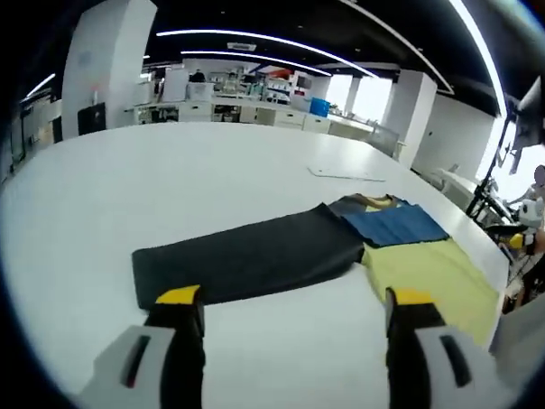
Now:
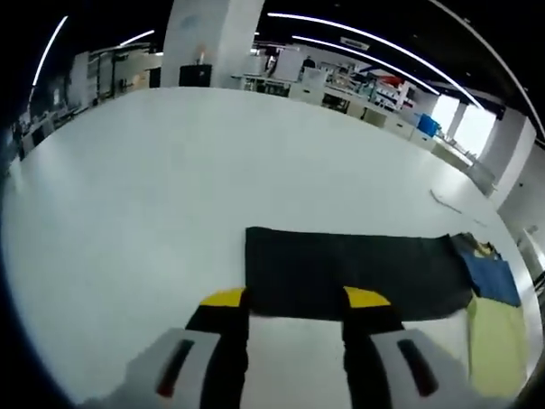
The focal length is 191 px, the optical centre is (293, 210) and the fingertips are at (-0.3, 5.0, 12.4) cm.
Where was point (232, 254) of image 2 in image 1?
[126, 275]
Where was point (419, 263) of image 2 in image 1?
[289, 237]
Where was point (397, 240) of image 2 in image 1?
[265, 224]
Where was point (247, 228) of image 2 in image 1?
[133, 253]
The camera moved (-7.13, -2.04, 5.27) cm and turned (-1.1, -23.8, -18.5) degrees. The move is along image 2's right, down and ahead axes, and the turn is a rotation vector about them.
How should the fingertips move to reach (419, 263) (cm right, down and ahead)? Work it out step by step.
Same point in image 1: (289, 237)
Lens distortion: too large to triangulate
Depth: about 20.1 cm
Right of the camera: about 16.3 cm
Down from the camera: about 6.8 cm
From the fingertips = (right, down, depth) - fingertips = (16.3, 6.8, 20.1) - (-0.3, 5.0, 12.4) = (16.6, 1.8, 7.7) cm
If I closed now, would that point be between the fingertips? no
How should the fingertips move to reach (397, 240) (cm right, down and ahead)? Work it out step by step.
Same point in image 1: (265, 224)
Lens distortion: too large to triangulate
Depth: about 22.7 cm
Right of the camera: about 14.0 cm
Down from the camera: about 4.1 cm
From the fingertips = (right, down, depth) - fingertips = (14.0, 4.1, 22.7) - (-0.3, 5.0, 12.4) = (14.3, -0.9, 10.3) cm
If I closed now, would that point be between the fingertips? no
